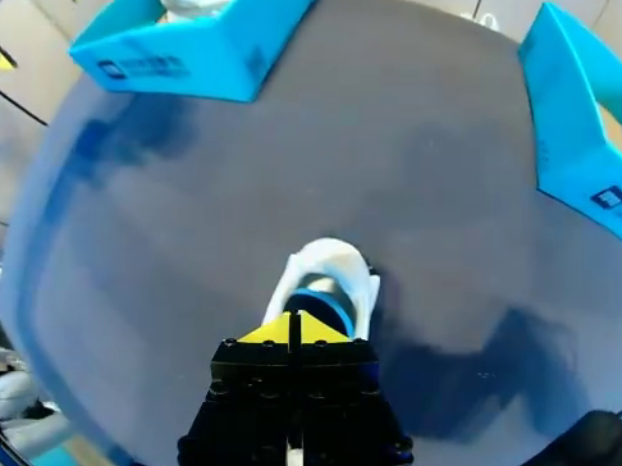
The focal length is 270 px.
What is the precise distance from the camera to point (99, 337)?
28.0 centimetres

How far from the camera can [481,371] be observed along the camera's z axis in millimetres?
235

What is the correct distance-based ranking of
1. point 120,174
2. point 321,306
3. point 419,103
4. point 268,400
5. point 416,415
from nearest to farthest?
point 268,400 < point 321,306 < point 416,415 < point 419,103 < point 120,174

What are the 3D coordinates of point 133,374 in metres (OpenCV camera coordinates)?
(-0.231, 0.195, 0.266)

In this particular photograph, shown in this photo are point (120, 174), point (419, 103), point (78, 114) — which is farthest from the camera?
point (78, 114)

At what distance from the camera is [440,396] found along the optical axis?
23.5cm

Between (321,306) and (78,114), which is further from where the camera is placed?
(78,114)

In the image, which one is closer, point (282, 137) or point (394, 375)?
point (394, 375)

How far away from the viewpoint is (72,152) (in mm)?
355

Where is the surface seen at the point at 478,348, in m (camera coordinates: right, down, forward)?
(0.188, 0.133, 0.241)

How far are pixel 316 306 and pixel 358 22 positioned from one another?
436 mm

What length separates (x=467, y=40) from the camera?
1.041 feet

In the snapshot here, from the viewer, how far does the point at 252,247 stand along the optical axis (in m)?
0.286

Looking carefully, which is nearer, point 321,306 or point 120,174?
point 321,306

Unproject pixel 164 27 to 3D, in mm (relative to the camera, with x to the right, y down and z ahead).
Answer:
(-157, -221, 196)

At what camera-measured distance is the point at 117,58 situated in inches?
10.13

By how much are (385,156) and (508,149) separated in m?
0.183

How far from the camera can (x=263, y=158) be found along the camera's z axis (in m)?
0.305

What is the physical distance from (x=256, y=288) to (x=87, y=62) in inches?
18.66

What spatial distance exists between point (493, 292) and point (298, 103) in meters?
0.330

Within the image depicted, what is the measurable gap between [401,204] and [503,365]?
23.8cm

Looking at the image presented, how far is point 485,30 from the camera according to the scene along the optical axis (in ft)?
1.052

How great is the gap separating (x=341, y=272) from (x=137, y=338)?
29.0 cm
